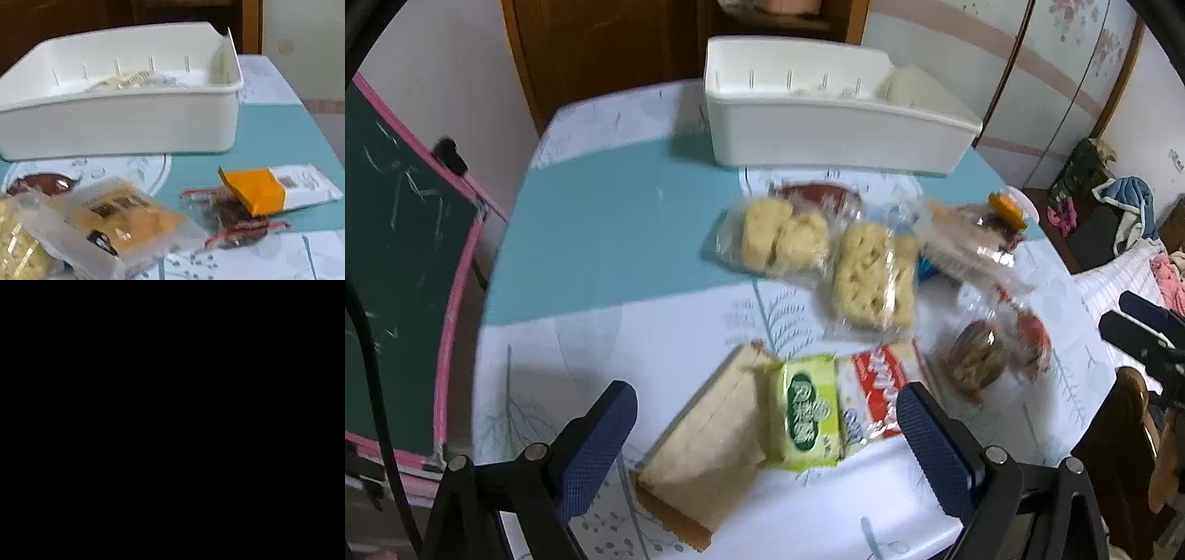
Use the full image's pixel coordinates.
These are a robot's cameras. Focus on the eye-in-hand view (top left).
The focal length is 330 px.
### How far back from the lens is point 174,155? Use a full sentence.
Point 174,155 lies at roughly 370 mm from the camera.

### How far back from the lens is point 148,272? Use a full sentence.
Point 148,272 lies at roughly 246 mm from the camera.

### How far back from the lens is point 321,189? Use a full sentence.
Point 321,189 lies at roughly 282 mm from the camera.

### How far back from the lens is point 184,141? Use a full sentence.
Point 184,141 lies at roughly 354 mm from the camera.

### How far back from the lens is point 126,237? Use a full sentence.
Point 126,237 lies at roughly 200 mm from the camera.

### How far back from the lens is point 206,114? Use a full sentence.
Point 206,114 lies at roughly 327 mm from the camera.

